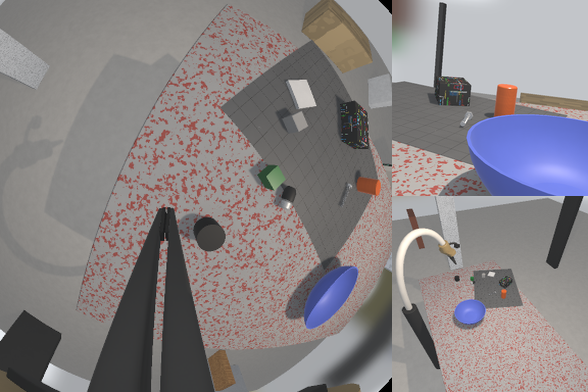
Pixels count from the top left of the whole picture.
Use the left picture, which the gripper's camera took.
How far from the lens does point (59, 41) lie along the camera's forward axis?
70.0cm

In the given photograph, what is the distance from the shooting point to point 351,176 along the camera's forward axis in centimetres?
28.0

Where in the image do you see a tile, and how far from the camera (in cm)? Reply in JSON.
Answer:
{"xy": [301, 93], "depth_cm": 21.9}

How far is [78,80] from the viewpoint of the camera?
0.843 m

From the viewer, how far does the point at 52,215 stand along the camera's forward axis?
0.987 m

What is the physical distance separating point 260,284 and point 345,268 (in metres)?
0.212

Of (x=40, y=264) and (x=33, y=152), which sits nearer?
(x=33, y=152)

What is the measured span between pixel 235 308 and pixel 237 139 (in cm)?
30.3

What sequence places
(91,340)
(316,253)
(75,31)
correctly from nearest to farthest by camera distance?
1. (316,253)
2. (75,31)
3. (91,340)

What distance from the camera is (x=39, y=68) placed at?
2.152 ft

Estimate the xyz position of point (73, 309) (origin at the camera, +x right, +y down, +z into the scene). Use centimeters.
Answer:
(-120.6, 116.2, 115.7)

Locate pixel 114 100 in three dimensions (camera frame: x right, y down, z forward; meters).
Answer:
(-0.522, -0.635, 0.933)

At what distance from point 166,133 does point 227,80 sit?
11.8cm

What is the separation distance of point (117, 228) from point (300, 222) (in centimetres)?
29.9

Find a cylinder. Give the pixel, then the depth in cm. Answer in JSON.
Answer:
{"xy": [368, 186], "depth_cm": 25.1}

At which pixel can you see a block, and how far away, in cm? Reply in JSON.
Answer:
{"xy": [295, 123], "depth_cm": 20.7}

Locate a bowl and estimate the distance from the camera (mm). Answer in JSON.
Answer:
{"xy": [331, 297], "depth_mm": 327}

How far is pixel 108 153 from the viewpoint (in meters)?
0.995

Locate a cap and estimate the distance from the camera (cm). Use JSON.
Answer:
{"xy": [208, 234], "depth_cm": 20.8}

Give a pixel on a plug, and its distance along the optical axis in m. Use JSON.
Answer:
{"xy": [288, 197], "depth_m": 0.232}

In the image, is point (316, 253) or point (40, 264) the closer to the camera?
point (316, 253)

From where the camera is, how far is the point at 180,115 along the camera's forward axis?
0.206 m

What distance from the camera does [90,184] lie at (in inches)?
39.66
